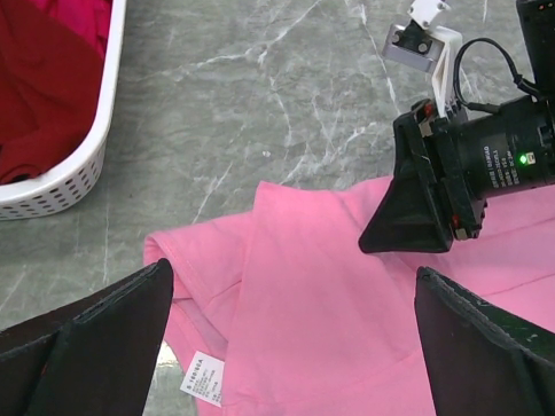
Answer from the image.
I want to know how far point (188, 49) is from the pink cloth seen at (323, 345). 32.5 centimetres
I want to know how far point (388, 128) is from point (423, 20). 19.1 centimetres
I want to know how far point (521, 162) is from point (365, 297). 16.6 centimetres
I want to know how far point (176, 261) is from point (245, 40). 26.3 centimetres
